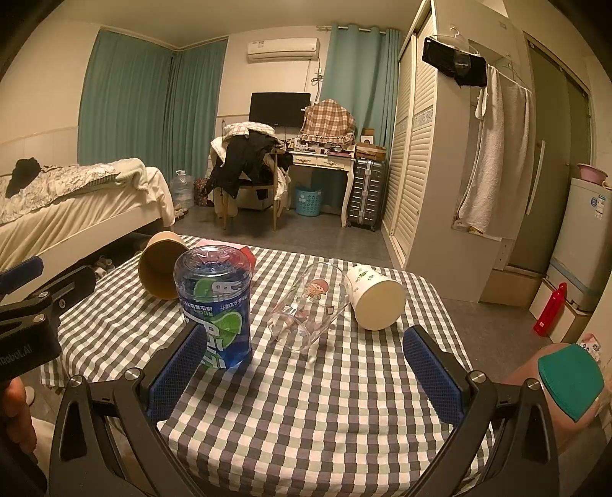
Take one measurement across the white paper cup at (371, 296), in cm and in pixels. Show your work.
Real span ≈ 6.8 cm
Endpoints: (350, 304), (402, 285)
Span in pixels = sqrt((402 - 350)^2 + (304 - 285)^2) = 55 px
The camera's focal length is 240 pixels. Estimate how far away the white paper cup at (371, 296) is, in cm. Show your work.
Depth = focal length * real span / span in pixels = 240 * 6.8 / 55 = 29.7 cm
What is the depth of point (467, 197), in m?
1.027
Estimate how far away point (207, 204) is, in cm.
266.2
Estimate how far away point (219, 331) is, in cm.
18.7
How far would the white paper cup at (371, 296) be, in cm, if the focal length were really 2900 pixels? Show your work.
Depth = focal length * real span / span in pixels = 2900 * 6.8 / 55 = 358.5 cm
